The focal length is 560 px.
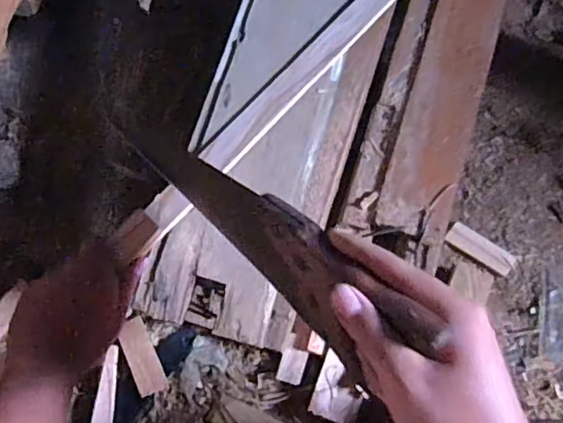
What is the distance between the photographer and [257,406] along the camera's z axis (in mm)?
632

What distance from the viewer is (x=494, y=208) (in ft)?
2.56

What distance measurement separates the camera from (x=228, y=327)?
544 mm

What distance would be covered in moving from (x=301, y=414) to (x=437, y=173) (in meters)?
0.34

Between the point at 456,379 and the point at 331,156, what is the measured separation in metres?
0.41

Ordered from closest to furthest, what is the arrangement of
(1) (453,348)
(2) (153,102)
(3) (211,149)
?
(1) (453,348) → (3) (211,149) → (2) (153,102)

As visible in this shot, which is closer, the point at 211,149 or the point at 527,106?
the point at 211,149

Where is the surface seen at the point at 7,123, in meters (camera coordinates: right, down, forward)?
(-0.394, -0.126, 0.801)

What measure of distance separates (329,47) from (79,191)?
385 millimetres

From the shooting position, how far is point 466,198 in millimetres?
787

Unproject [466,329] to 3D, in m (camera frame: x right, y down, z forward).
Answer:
(0.103, 0.066, 0.310)

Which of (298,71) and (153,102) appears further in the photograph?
(153,102)

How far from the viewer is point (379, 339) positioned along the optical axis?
313mm

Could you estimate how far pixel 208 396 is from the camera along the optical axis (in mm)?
636

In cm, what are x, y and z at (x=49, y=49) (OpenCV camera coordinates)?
(-35.7, -24.9, 85.7)

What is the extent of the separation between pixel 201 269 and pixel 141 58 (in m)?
0.41

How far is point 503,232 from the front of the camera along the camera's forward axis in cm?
76.2

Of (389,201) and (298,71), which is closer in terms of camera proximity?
(298,71)

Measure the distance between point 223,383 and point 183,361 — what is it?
53mm

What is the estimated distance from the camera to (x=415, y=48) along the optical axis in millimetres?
762

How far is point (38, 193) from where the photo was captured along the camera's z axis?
2.458ft

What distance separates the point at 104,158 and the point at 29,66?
0.22 m

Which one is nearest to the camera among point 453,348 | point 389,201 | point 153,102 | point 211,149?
point 453,348
